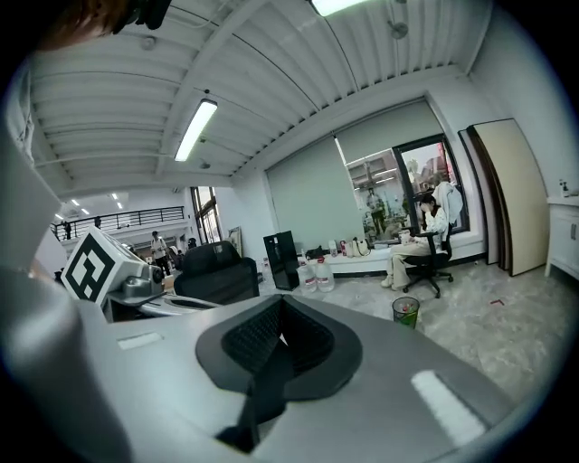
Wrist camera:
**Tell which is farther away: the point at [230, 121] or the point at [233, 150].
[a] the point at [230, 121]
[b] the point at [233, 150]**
b

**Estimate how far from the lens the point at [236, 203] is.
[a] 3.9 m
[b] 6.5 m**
a

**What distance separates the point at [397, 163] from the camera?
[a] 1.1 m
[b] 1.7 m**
b

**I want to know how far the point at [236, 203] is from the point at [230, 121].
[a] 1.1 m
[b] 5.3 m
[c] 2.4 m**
c

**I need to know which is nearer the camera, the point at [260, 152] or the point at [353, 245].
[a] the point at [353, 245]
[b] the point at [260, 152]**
a

